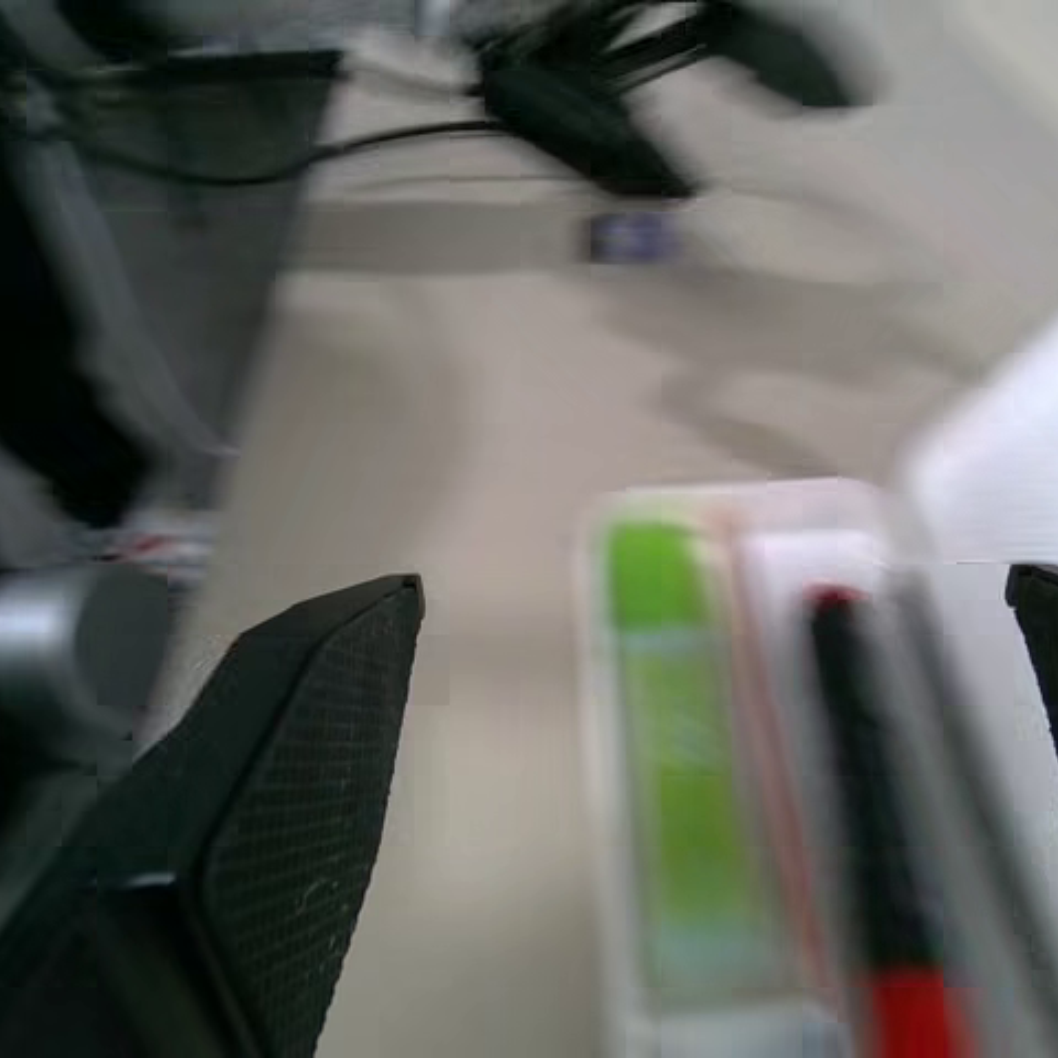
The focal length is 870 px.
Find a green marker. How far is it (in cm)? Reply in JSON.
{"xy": [713, 946], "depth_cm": 18.6}
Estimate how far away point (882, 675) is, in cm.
21.4
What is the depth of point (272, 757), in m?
0.063
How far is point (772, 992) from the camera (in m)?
0.181
